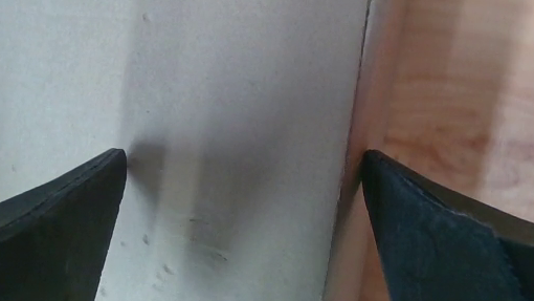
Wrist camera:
> How much reach is still needed along the approach axis to get level with the box at (225, 54)?
Approx. 1.9 centimeters
> pointing line of jaws within 1.9 centimeters of the box at (225, 54)
Write 1 for yes and 0 for no.
0
